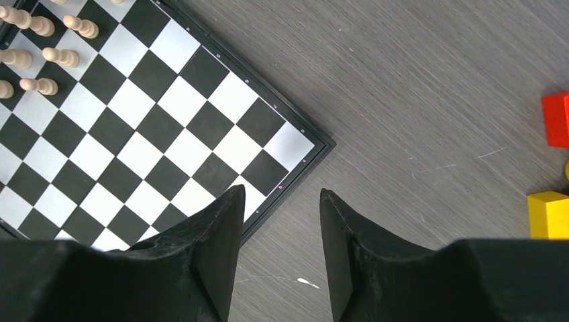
To bring the pale pawn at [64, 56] and the gripper together by moving only the pale pawn, which way should it go in the camera view: right or left?
1) left
2) right
2

If the robot kept only the left half of the image, would the dozen pale beige wooden chessmen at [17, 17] still be visible?
1) no
2) yes
2

If you were moving the dozen pale beige wooden chessmen instead, would you move it left or right, as the camera sees it, to put it dead centre?
1) right
2) left
1

Suppose a check flags an error unless the pale pawn sits left of the gripper from the camera's view. Would the check pass?
1) no
2) yes
2

